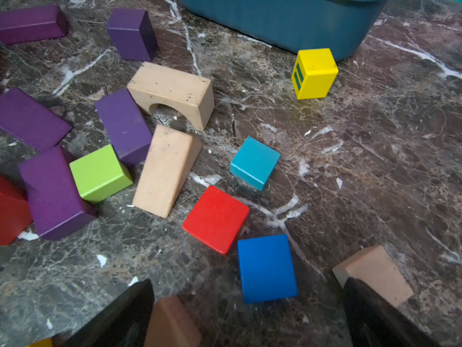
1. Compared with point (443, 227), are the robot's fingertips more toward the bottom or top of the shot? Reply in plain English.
The robot's fingertips are closer to the bottom edge than point (443, 227).
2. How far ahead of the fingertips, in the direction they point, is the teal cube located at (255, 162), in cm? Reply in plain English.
Along the gripper's pointing direction, the teal cube located at (255, 162) lies ahead of the fingertips by 8 centimetres.
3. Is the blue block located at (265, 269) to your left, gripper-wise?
No.
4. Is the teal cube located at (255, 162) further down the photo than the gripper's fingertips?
No.
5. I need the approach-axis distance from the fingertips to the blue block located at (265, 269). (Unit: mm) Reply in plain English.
The along-axis distance from the fingertips to the blue block located at (265, 269) works out to 13 millimetres.
